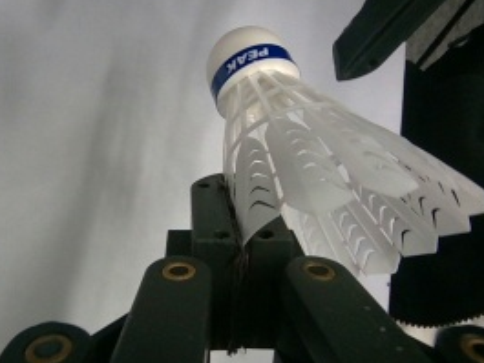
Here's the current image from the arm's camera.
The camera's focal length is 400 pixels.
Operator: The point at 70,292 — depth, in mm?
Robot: The depth is 175 mm.
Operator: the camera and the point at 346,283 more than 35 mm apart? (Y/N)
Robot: Y
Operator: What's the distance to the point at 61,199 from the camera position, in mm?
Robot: Close to 181 mm.
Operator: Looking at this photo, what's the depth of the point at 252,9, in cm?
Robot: It's 24.5 cm away.
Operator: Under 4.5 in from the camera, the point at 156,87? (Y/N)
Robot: N
